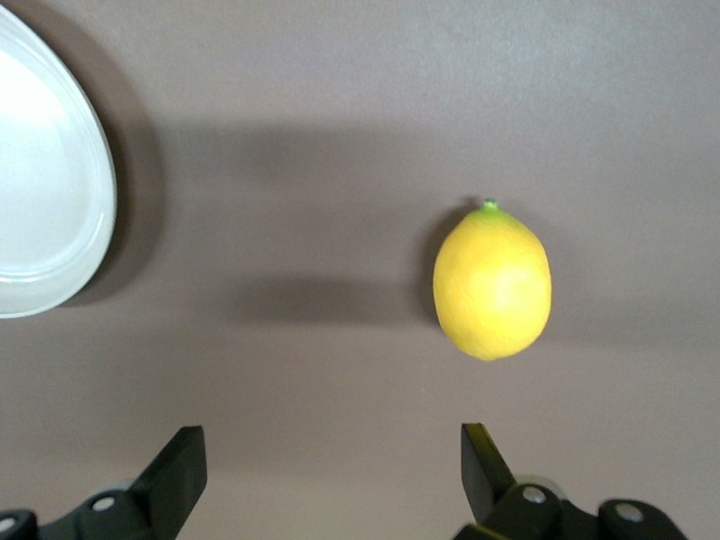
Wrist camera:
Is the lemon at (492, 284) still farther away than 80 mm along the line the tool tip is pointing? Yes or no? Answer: No.
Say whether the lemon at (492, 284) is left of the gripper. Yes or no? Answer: No.
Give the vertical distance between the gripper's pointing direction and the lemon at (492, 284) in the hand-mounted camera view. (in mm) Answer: Up 48 mm.
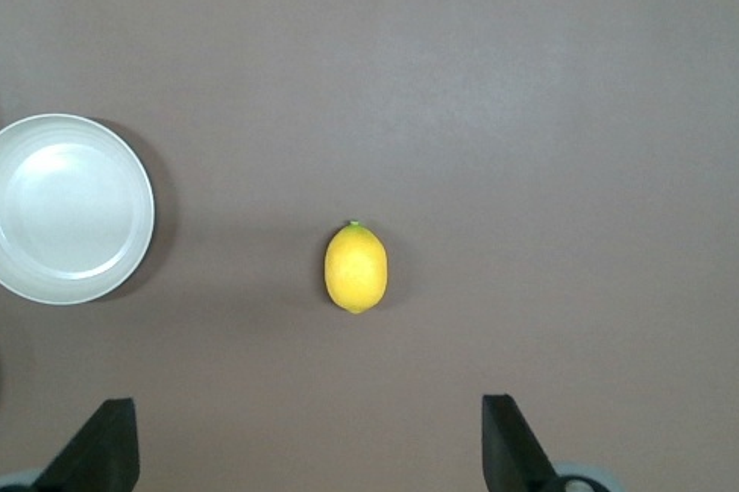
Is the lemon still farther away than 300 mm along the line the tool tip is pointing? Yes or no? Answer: Yes.
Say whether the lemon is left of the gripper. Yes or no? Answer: No.
